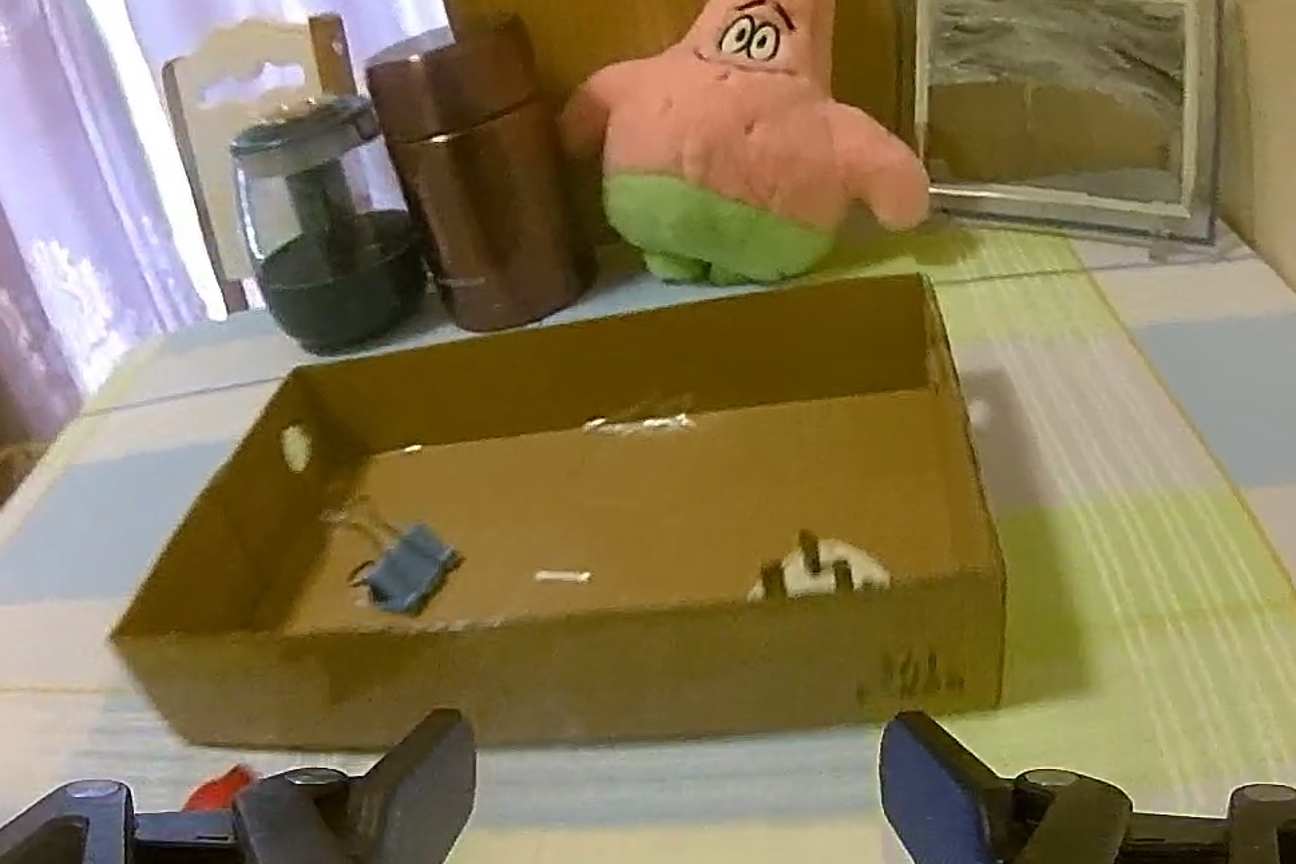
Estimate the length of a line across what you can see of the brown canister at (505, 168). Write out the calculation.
Real span ≈ 10.2 cm
Edges: (408, 198), (560, 152)
Span in pixels = √((560 − 408)² + (198 − 152)²) = 159 px
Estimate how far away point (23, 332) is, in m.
1.713
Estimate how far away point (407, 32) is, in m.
1.444
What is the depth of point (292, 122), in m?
0.593
